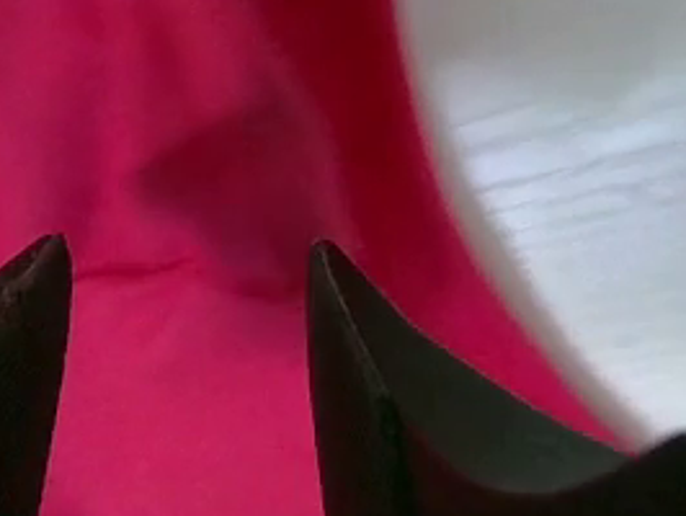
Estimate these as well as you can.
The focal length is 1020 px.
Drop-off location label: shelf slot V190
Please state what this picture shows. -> The picture shows a close-up view of a bright pinkish-red cloth lying on a whitish surface, with dark gripper fingers in the foreground.
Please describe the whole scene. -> A pinkish-red piece of fabric with soft folds and shadows covers much of the view. To its right is a pale surface with faint grey streaks. The dark fingers of a gripper extend into the view from the bottom.
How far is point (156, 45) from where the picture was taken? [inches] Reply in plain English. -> Looks like 6.7 inches.
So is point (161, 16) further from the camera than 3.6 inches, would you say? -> Yes
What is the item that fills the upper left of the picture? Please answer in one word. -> Cloth
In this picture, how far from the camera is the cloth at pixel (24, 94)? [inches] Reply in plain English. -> 7.2 inches from the camera.
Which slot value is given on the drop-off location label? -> The slot value given is V190.
